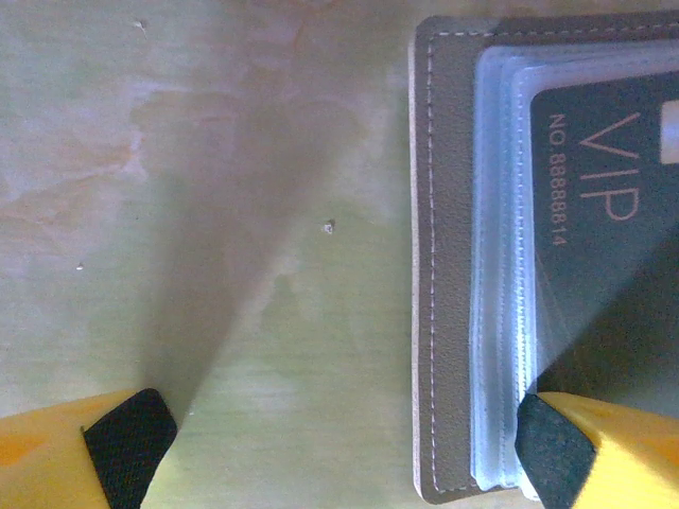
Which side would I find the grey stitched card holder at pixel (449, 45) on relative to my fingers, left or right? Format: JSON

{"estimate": "right"}

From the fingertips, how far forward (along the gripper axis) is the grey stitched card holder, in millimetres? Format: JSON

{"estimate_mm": 28}

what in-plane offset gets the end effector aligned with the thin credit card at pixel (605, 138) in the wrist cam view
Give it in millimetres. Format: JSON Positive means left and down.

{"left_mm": -50, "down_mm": -53}

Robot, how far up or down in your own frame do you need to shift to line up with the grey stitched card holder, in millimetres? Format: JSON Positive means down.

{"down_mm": -68}

